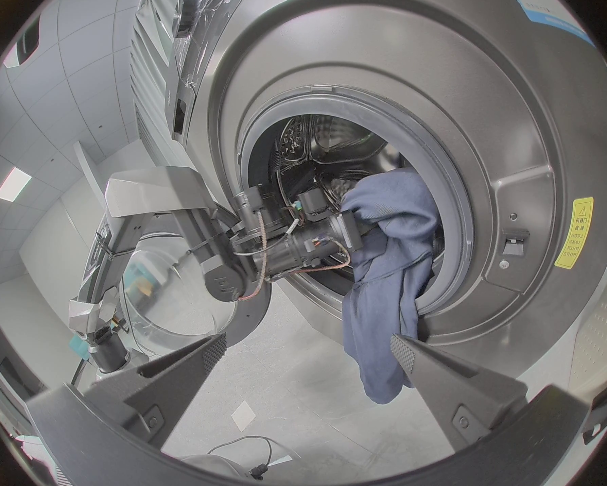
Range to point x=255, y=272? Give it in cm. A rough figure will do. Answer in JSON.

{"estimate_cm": 23}

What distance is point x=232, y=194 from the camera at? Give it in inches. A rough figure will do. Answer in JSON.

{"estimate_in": 14}

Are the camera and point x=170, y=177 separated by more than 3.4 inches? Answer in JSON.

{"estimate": true}

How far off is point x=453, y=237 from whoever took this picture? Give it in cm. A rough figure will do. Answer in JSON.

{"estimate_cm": 11}

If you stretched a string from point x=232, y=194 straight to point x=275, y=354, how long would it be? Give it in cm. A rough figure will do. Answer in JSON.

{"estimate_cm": 62}

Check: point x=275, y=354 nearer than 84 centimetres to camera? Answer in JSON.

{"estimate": true}

